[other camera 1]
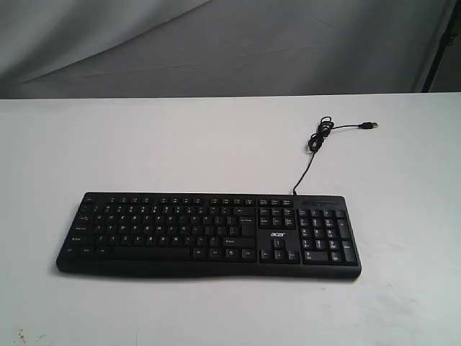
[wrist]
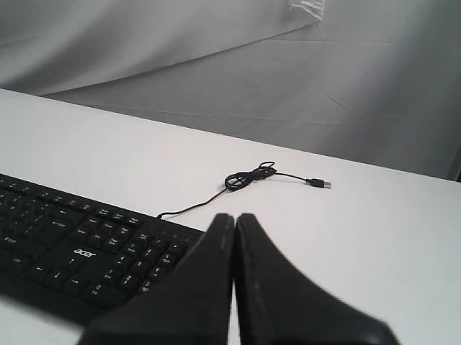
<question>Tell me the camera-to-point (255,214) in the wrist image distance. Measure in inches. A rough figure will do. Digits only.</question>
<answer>18</answer>
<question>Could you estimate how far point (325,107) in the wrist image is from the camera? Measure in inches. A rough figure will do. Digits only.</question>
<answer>39</answer>
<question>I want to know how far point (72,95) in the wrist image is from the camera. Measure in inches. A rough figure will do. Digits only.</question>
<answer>46</answer>
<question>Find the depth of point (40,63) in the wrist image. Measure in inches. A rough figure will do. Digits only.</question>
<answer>44</answer>
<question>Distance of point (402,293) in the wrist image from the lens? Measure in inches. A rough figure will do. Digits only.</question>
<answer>15</answer>
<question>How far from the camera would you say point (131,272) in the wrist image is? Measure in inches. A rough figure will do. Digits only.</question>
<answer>13</answer>
